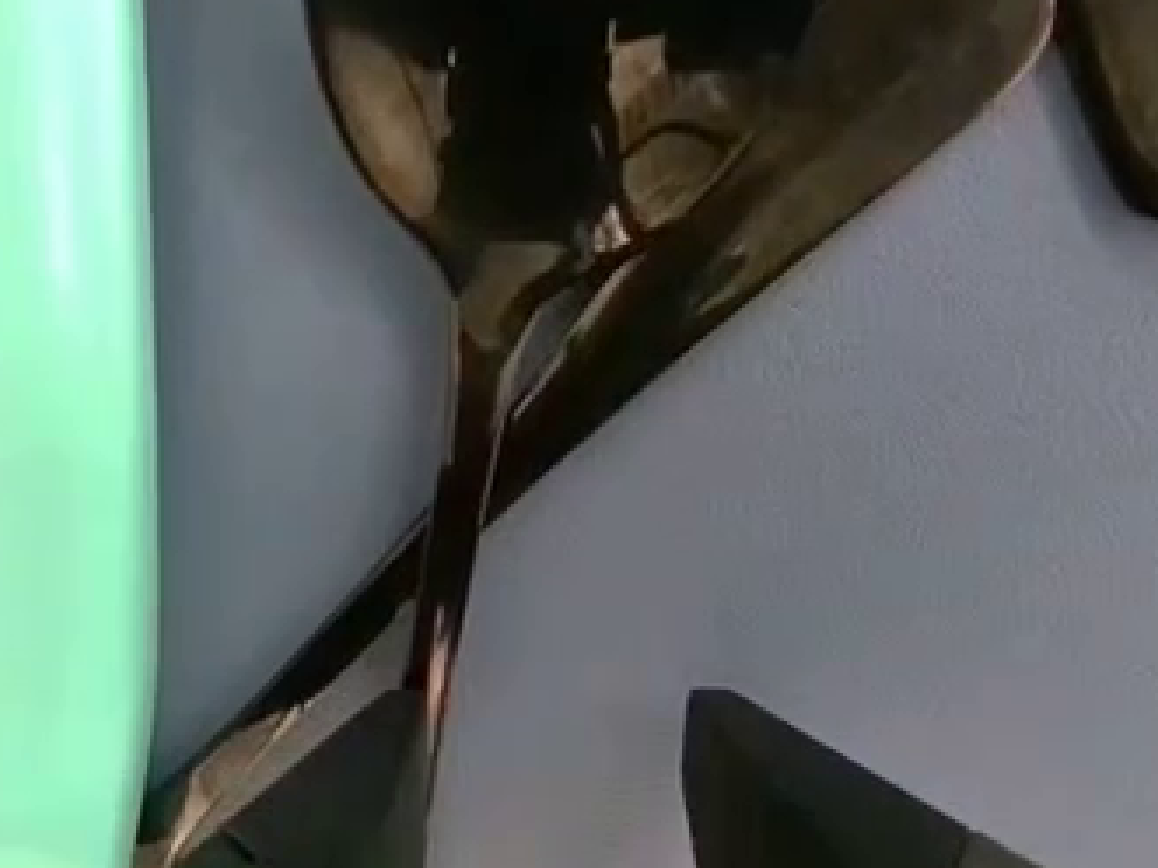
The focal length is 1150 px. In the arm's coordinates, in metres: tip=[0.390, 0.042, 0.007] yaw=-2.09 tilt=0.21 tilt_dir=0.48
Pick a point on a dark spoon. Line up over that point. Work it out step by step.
Dark spoon: at (477, 351)
Going straight down, the gripper lands at: (598, 722)
Offset right in the image ≈ -0.011 m
Offset up in the image ≈ 0.037 m
Image right, in the arm's axes = (cos(yaw), sin(yaw)) = (cos(-2.09), sin(-2.09)) = (-0.496, -0.868)
Image up, in the arm's axes = (-sin(yaw), cos(yaw)) = (0.868, -0.496)
Move = offset right × image right + offset up × image up = -0.011 × (-0.496, -0.868) + 0.037 × (0.868, -0.496) = (0.038, -0.009) m
New position = tip + move = (0.390, 0.042) + (0.038, -0.009) = (0.428, 0.033) m
Distance to move = √(0.038² + (-0.009)²) = 0.039 m
Already lined up (within 0.02 m)? 0.039 ≥ 0.02, so no
